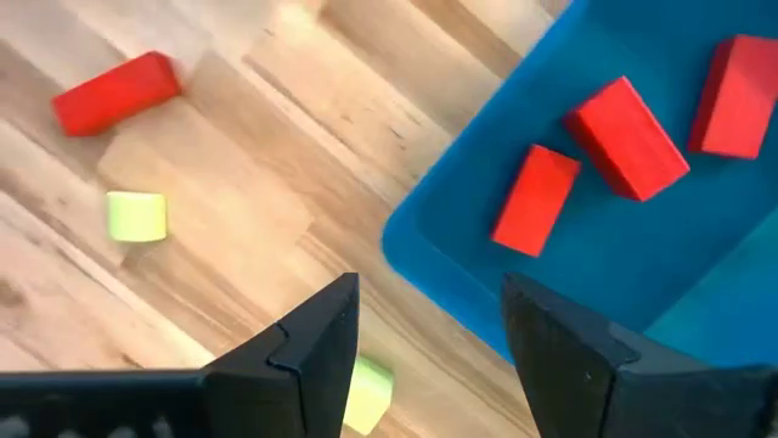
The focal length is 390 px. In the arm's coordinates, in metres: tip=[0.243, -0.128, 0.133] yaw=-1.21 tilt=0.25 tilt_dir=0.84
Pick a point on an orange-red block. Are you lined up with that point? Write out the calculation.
Orange-red block: at (550, 169)
Where the gripper would land: (440, 218)
Offset right in the picture: about 0.062 m
Offset up in the picture: about 0.031 m
Picture right, in the arm's axes = (cos(yaw), sin(yaw)) = (cos(-1.21), sin(-1.21)) = (0.353, -0.936)
Picture up, in the arm's axes = (-sin(yaw), cos(yaw)) = (0.936, 0.353)
Move = offset right * picture right + offset up * picture up = 0.062 * (0.353, -0.936) + 0.031 * (0.936, 0.353) = (0.051, -0.047) m
Target = tip + move = (0.243, -0.128) + (0.051, -0.047) = (0.294, -0.175) m
Distance to move = sqrt(0.051^2 + (-0.047)^2) = 0.069 m
Lined up (within 0.02 m)? 0.069 >= 0.02, so no
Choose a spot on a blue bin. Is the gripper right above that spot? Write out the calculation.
Blue bin: at (665, 262)
Where the gripper would land: (440, 218)
Offset right in the picture: about 0.142 m
Offset up in the picture: about -0.027 m
Picture right, in the arm's axes = (cos(yaw), sin(yaw)) = (cos(-1.21), sin(-1.21)) = (0.353, -0.936)
Picture up, in the arm's axes = (-sin(yaw), cos(yaw)) = (0.936, 0.353)
Move = offset right * picture right + offset up * picture up = 0.142 * (0.353, -0.936) + (-0.027) * (0.936, 0.353) = (0.025, -0.142) m
Target = tip + move = (0.243, -0.128) + (0.025, -0.142) = (0.268, -0.270) m
Distance to move = sqrt(0.025^2 + (-0.142)^2) = 0.144 m
Lined up (within 0.02 m)? 0.144 >= 0.02, so no
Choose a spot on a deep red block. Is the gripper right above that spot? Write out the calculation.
Deep red block: at (139, 84)
Where the gripper would land: (440, 218)
Offset right in the picture: about -0.183 m
Offset up in the picture: about 0.083 m
Picture right, in the arm's axes = (cos(yaw), sin(yaw)) = (cos(-1.21), sin(-1.21)) = (0.353, -0.936)
Picture up, in the arm's axes = (-sin(yaw), cos(yaw)) = (0.936, 0.353)
Move = offset right * picture right + offset up * picture up = -0.183 * (0.353, -0.936) + 0.083 * (0.936, 0.353) = (0.013, 0.201) m
Target = tip + move = (0.243, -0.128) + (0.013, 0.201) = (0.256, 0.073) m
Distance to move = sqrt(0.013^2 + 0.201^2) = 0.201 m
Lined up (within 0.02 m)? 0.201 >= 0.02, so no
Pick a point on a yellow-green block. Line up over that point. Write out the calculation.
Yellow-green block: at (136, 208)
Where the gripper would land: (440, 218)
Offset right in the picture: about -0.193 m
Offset up in the picture: about 0.008 m
Picture right, in the arm's axes = (cos(yaw), sin(yaw)) = (cos(-1.21), sin(-1.21)) = (0.353, -0.936)
Picture up, in the arm's axes = (-sin(yaw), cos(yaw)) = (0.936, 0.353)
Move = offset right * picture right + offset up * picture up = -0.193 * (0.353, -0.936) + 0.008 * (0.936, 0.353) = (-0.061, 0.183) m
Target = tip + move = (0.243, -0.128) + (-0.061, 0.183) = (0.182, 0.055) m
Distance to move = sqrt((-0.061)^2 + 0.183^2) = 0.193 m
Already lined up (within 0.02 m)? 0.193 >= 0.02, so no
